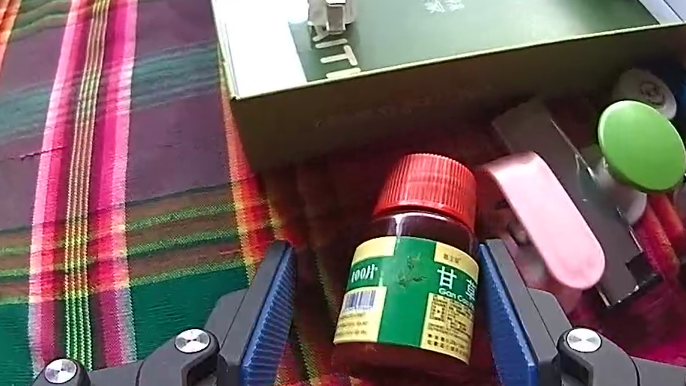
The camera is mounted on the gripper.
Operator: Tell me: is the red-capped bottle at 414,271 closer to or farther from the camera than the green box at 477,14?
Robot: closer
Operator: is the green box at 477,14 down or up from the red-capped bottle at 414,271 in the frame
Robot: up
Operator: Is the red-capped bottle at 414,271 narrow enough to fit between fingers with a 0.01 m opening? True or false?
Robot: False.
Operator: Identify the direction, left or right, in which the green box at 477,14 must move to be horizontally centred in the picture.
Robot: left
